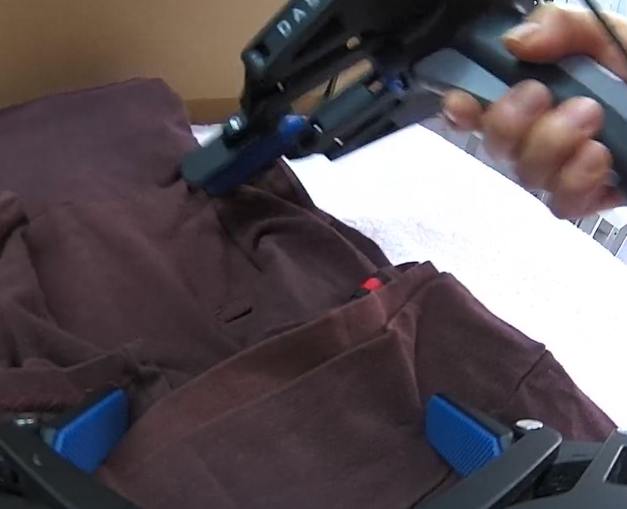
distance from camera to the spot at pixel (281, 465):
11.7 cm
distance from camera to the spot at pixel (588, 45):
15.1 cm
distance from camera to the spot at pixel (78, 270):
17.6 cm
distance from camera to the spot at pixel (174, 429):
11.9 cm
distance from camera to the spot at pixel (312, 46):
17.5 cm
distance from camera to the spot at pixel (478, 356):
15.8 cm
